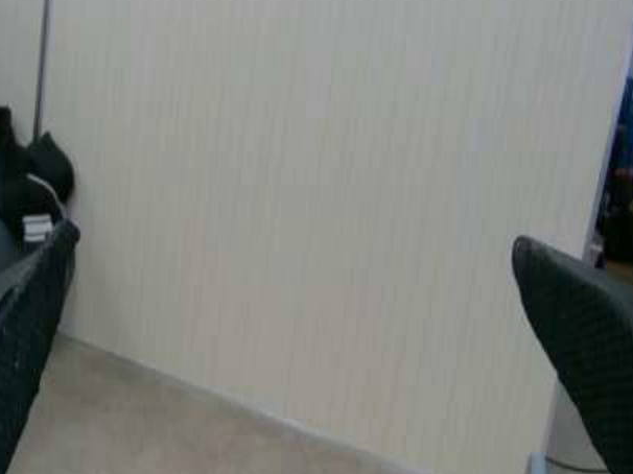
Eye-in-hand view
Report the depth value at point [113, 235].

49.6 inches

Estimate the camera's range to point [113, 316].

50.3 inches

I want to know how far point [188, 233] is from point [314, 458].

19.5 inches

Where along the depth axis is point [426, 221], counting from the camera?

44.9 inches

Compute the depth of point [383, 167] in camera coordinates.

45.1 inches

